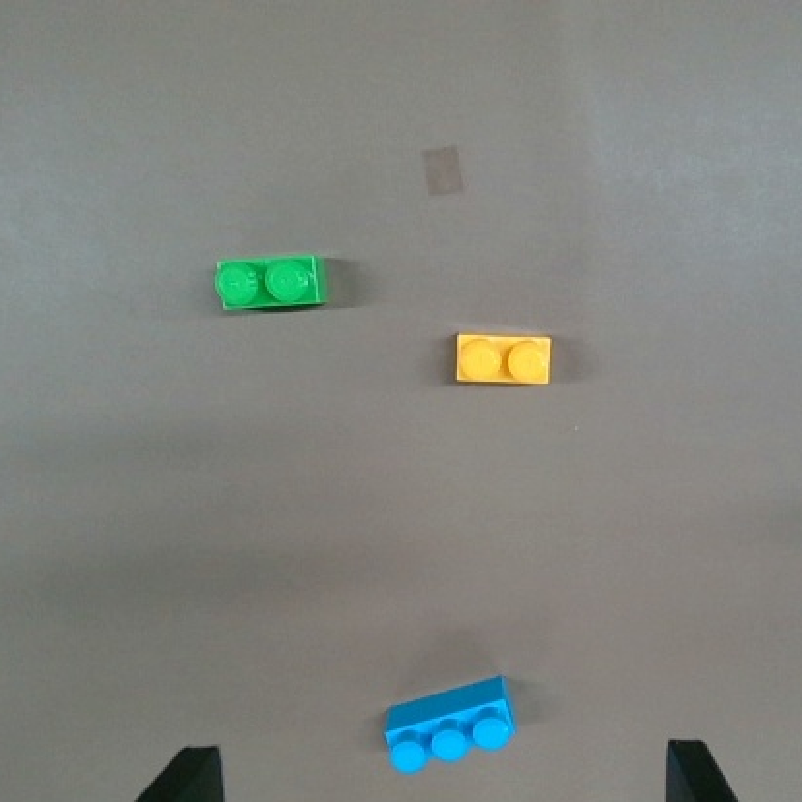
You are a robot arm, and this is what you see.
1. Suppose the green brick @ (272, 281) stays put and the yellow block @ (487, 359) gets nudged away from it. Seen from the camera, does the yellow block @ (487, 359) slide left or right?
right
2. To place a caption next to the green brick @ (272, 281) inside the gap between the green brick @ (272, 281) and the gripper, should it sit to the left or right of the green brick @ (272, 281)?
right
